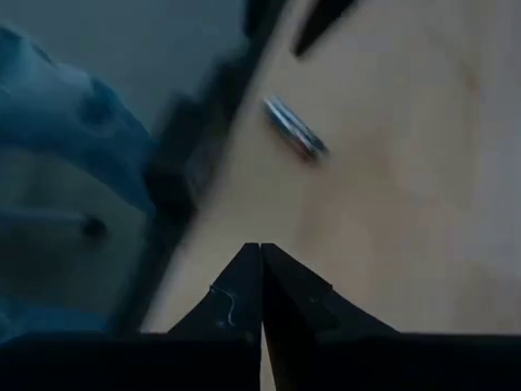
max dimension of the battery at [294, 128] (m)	0.052
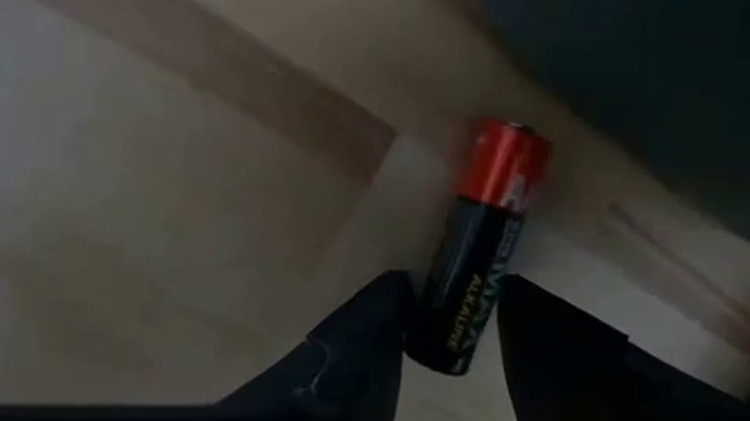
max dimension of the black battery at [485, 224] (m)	0.048
